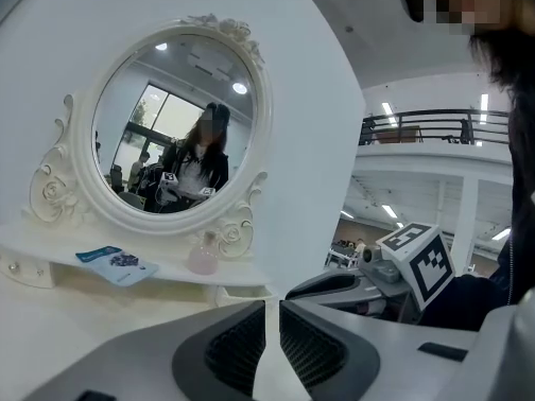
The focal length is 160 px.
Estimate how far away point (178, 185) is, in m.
0.40
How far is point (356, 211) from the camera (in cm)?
499.1
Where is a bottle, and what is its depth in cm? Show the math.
Pixel: (201, 262)
Edges: (189, 253), (217, 253)
Size in the image = 217 − 189 = 28 px
True size ≈ 6.9 cm
Distance from the camera = focal length × true size ÷ size in the image = 160 × 6.9 ÷ 28 = 39.4 cm
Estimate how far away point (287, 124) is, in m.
0.54
